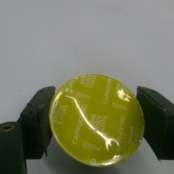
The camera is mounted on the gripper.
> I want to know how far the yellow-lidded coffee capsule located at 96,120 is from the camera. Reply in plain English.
From where the picture was taken, the yellow-lidded coffee capsule located at 96,120 is about 7.1 cm away.
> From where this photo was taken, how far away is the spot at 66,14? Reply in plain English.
The depth of the spot at 66,14 is 19.2 cm.
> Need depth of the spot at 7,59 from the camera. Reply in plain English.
The depth of the spot at 7,59 is 14.4 cm.
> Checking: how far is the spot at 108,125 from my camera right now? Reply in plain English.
Measured from the camera, the spot at 108,125 is 7.0 cm away.
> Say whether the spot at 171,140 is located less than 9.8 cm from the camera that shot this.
yes
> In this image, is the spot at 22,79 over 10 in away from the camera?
no
